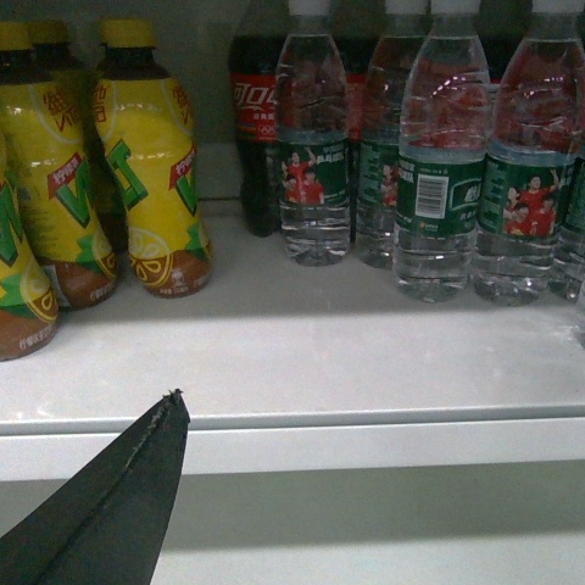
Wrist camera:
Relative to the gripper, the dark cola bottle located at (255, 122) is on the left.
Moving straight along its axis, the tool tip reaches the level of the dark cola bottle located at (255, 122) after 396 mm.
